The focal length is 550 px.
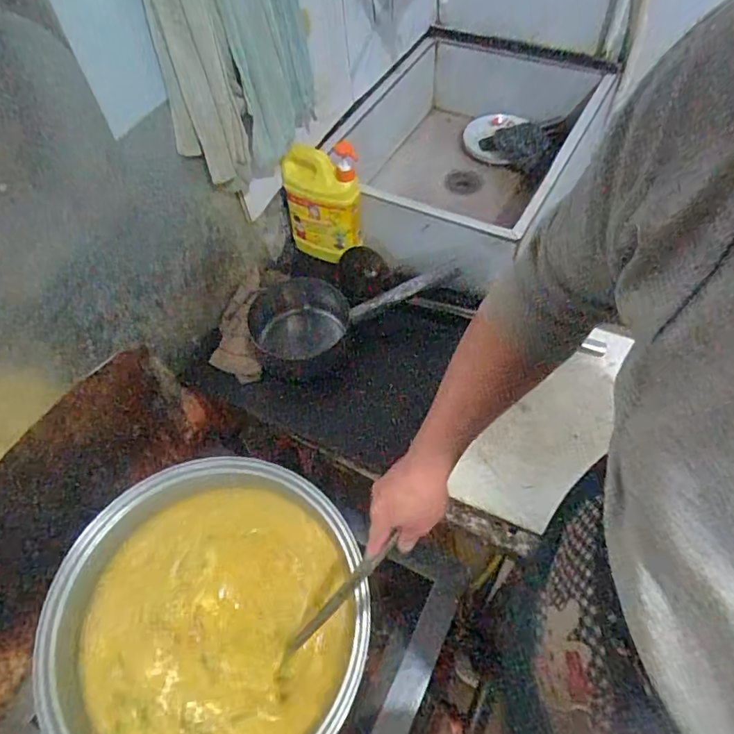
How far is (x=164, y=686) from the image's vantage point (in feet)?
2.504

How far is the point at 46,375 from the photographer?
0.741 meters

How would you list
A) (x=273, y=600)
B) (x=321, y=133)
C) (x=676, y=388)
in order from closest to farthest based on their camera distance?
1. (x=676, y=388)
2. (x=273, y=600)
3. (x=321, y=133)

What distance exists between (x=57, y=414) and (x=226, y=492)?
0.945ft

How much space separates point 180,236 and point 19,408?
353 mm

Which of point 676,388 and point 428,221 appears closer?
point 676,388

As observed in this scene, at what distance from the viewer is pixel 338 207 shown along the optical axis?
1054 mm

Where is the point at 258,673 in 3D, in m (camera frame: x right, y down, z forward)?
(-0.155, 0.436, 0.775)

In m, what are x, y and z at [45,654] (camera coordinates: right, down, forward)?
(-0.465, 0.415, 0.775)

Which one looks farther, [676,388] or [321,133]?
[321,133]

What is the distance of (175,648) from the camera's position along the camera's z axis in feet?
2.605

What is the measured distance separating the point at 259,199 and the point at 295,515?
0.574m

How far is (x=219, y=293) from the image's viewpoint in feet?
3.378

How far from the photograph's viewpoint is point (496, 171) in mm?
1401

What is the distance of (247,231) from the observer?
103.4cm

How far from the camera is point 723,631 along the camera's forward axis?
0.861ft

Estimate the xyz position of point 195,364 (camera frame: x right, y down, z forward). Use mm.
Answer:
(-324, -6, 1021)

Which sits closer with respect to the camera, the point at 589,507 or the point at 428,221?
the point at 589,507

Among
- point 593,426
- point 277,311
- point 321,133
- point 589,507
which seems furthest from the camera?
point 321,133

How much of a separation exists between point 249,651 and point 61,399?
1.498 ft

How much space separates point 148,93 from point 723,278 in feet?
2.588

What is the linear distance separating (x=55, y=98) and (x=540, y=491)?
841 mm

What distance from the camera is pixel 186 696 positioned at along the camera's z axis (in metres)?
0.757
